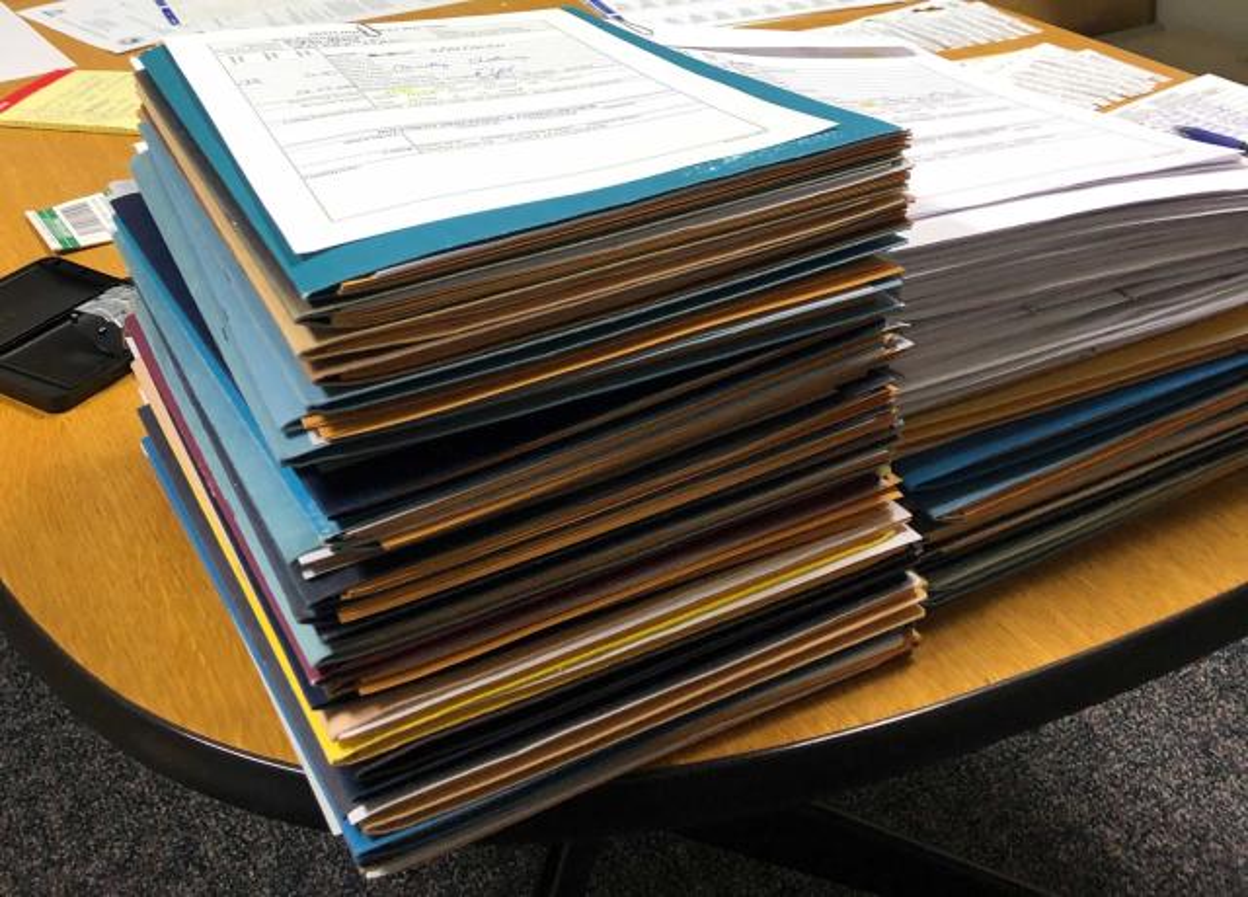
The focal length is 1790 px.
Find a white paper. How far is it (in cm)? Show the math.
Pixel: (455, 116)
Endpoints: (215, 121), (823, 121)
Size in the image = 823 - 215 = 608 px
True size ≈ 25.2 cm
Depth = focal length * true size / size in the image = 1790 * 25.2 / 608 = 74.2 cm
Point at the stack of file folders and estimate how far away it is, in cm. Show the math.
Pixel: (519, 398)
Endpoints: (279, 30), (724, 726)
Size in the image = sqrt((724 - 279)^2 + (726 - 30)^2) = 826 px
True size ≈ 31.9 cm
Depth = focal length * true size / size in the image = 1790 * 31.9 / 826 = 69.1 cm
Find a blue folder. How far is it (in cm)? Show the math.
Pixel: (498, 221)
Endpoints: (234, 197), (896, 133)
Size in the image = sqrt((896 - 234)^2 + (197 - 133)^2) = 665 px
True size ≈ 23.9 cm
Depth = focal length * true size / size in the image = 1790 * 23.9 / 665 = 64.3 cm
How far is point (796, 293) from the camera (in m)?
0.69
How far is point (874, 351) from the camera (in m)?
0.72
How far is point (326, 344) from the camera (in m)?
0.61
